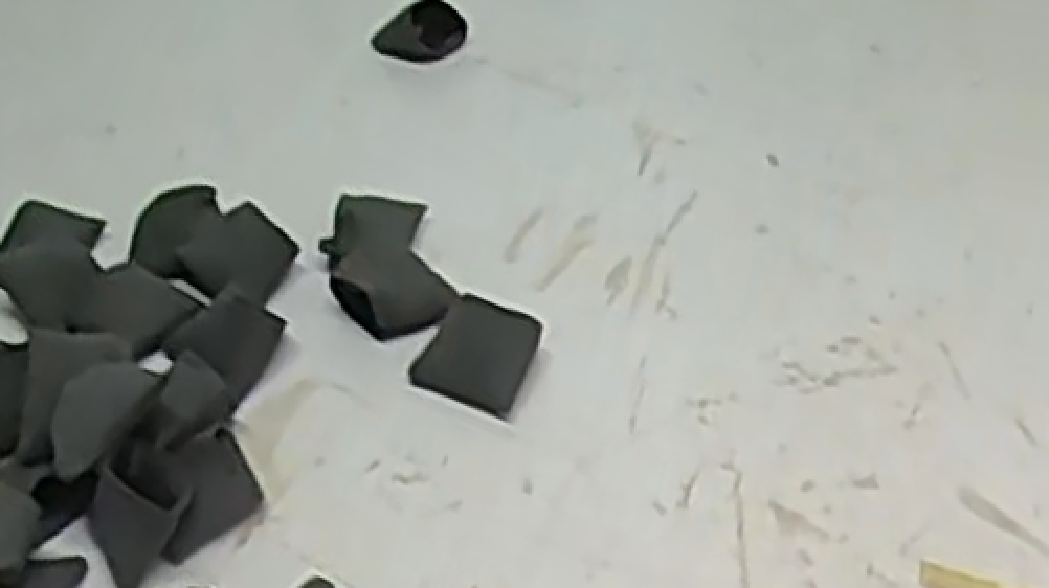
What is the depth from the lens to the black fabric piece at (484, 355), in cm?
50.9
